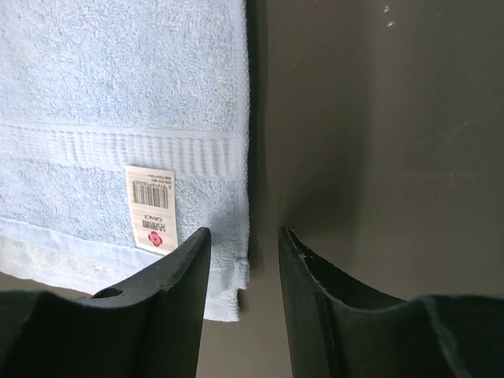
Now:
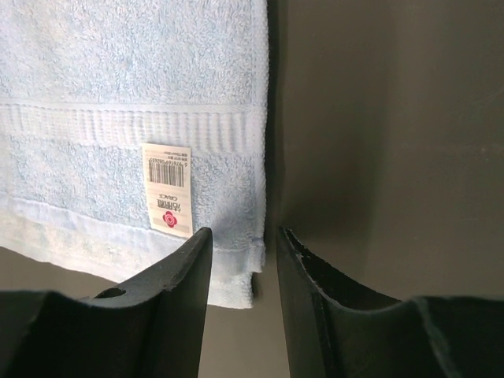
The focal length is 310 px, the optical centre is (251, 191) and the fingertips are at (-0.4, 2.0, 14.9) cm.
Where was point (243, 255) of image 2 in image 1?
[228, 273]
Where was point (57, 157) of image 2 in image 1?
[37, 176]
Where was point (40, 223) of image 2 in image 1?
[21, 241]
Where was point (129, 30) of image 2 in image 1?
[108, 54]
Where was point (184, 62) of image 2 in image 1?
[166, 89]
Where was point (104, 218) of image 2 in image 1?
[88, 237]
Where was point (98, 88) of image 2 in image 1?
[78, 110]
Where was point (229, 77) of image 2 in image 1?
[211, 106]
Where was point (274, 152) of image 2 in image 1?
[257, 176]
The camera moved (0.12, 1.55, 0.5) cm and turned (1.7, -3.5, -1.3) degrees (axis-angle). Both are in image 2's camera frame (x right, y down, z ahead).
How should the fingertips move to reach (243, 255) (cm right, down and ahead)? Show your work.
Same point in image 1: (228, 273)
Lens distortion: small
Corrected for the turn = (228, 273) rotated by (-1.7, 3.5, 1.3) degrees = (245, 282)
Disparity in y = 282 − 255 = 27 px
Pixels from centre = 282 − 191 = 91 px
Depth = (focal length × move down − pixels from centre × move ahead) ÷ disparity = (310 × 1.55 − 91 × 0.5) ÷ 27 = (480.5 − 45.5) ÷ 27 = 435 ÷ 27 = 16.1 cm
Right of the camera = (x − centre x) × depth ÷ focal length = (243 − 251) × 16.1 ÷ 310 = -0.4 cm
Down from the camera = (y − centre y) × depth ÷ focal length = (255 − 191) × 16.1 ÷ 310 = 3.3 cm
Offset = (right, down, depth) − fingertips = (-0.4, 3.3, 16.1) − (-0.4, 2.0, 14.9) = (0.0, 1.3, 1.2) cm
If I closed now, would that point be between the fingertips? maybe
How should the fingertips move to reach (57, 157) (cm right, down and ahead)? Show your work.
Same point in image 1: (37, 176)
Lens distortion: small
Corrected for the turn = (37, 176) rotated by (-1.7, 3.5, 1.3) degrees = (64, 181)
Disparity in y = 181 − 157 = 24 px
Pixels from centre = 181 − 191 = -10 px
Depth = (focal length × move down − pixels from centre × move ahead) ÷ disparity = (310 × 1.55 − (-10) × 0.5) ÷ 24 = (480.5 − (-5)) ÷ 24 = 485.5 ÷ 24 = 20.2 cm
Right of the camera ≈ -12.8 cm
Down from the camera ≈ -2.3 cm
Offset = (right, down, depth) − fingertips = (-12.8, -2.3, 20.2) − (-0.4, 2.0, 14.9) = (-12.4, -4.3, 5.3) cm
If I closed now, would that point be between the fingertips? no
